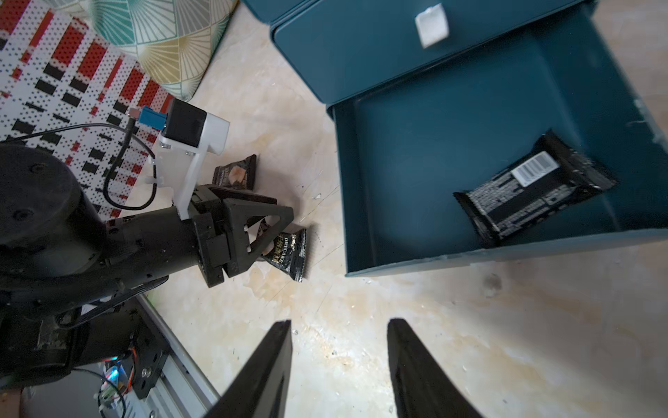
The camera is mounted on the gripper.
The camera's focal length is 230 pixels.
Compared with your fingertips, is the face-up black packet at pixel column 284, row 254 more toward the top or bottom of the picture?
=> The face-up black packet at pixel column 284, row 254 is nearer the top of the picture than the fingertips.
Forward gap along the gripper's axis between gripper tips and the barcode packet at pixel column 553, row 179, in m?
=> 0.099 m forward.
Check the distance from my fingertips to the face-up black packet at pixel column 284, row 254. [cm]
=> My estimate: 18.2 cm.
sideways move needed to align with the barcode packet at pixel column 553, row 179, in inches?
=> 6.2 in to the right to line up with the barcode packet at pixel column 553, row 179.
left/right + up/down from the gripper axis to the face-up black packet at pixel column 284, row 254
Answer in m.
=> The sideways and vertical offset from the gripper's axis to the face-up black packet at pixel column 284, row 254 is 0.061 m to the left and 0.078 m down.
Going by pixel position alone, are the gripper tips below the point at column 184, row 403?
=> No.
